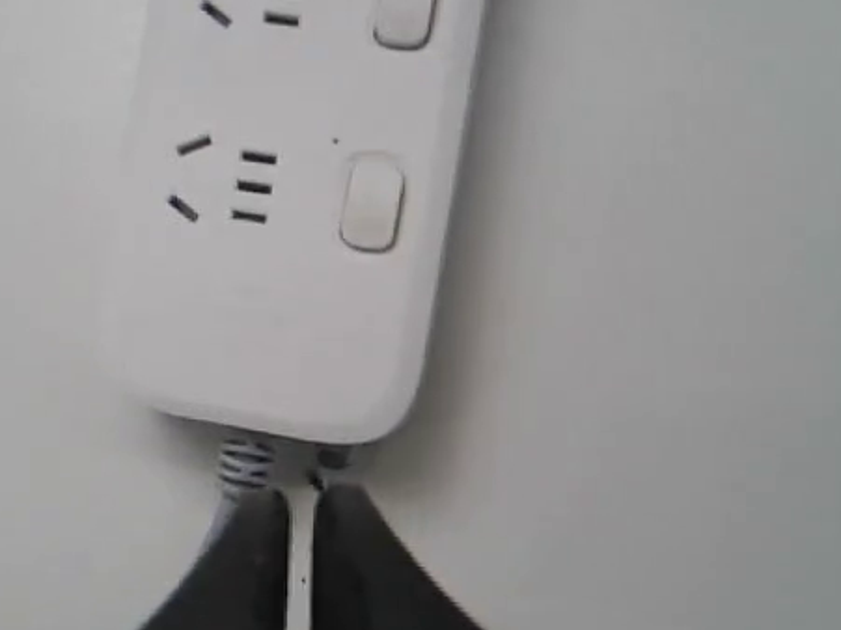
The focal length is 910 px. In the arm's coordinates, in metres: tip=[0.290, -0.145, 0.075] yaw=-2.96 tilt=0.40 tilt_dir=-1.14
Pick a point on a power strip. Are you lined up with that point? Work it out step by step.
Power strip: pixel (304, 88)
Spot straight below the gripper: (342, 495)
Error right in the picture ≈ -0.006 m
Error up in the picture ≈ 0.087 m
Picture right, in the arm's axes = (cos(yaw), sin(yaw)) = (cos(-2.96), sin(-2.96)) = (-0.984, -0.181)
Picture up, in the arm's axes = (-sin(yaw), cos(yaw)) = (0.181, -0.984)
Move = error right × picture right + error up × picture up = -0.006 × (-0.984, -0.181) + 0.087 × (0.181, -0.984) = (0.022, -0.085) m
Goal = tip + move = (0.290, -0.145) + (0.022, -0.085) = (0.312, -0.230) m
Length of the move = √(0.022² + (-0.085)²) = 0.088 m
Lined up (within 0.02 m)? 0.088 ≥ 0.02, so no
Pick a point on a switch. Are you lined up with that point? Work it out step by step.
Switch: pixel (407, 0)
Spot straight below the gripper: (342, 495)
Error right in the picture ≈ 0.014 m
Error up in the picture ≈ 0.104 m
Picture right, in the arm's axes = (cos(yaw), sin(yaw)) = (cos(-2.96), sin(-2.96)) = (-0.984, -0.181)
Picture up, in the arm's axes = (-sin(yaw), cos(yaw)) = (0.181, -0.984)
Move = error right × picture right + error up × picture up = 0.014 × (-0.984, -0.181) + 0.104 × (0.181, -0.984) = (0.005, -0.105) m
Goal = tip + move = (0.290, -0.145) + (0.005, -0.105) = (0.295, -0.250) m
Length of the move = √(0.005² + (-0.105)²) = 0.105 m
Lined up (within 0.02 m)? 0.105 ≥ 0.02, so no
